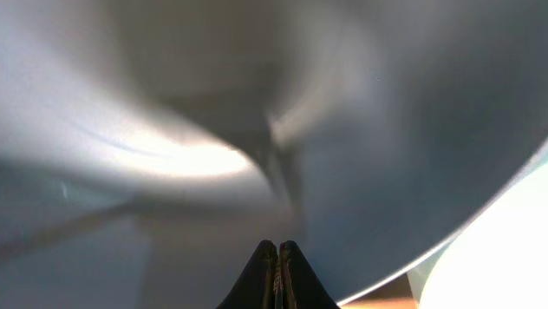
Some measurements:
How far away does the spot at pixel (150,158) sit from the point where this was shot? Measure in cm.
around 12.6 centimeters
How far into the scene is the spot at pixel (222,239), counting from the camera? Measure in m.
around 0.131 meters
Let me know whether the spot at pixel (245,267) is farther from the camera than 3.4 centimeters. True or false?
true
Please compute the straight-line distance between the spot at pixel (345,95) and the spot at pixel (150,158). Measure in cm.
around 8.9 centimeters
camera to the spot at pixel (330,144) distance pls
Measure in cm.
around 12.1 centimeters
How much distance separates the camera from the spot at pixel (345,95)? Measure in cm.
around 11.3 centimeters
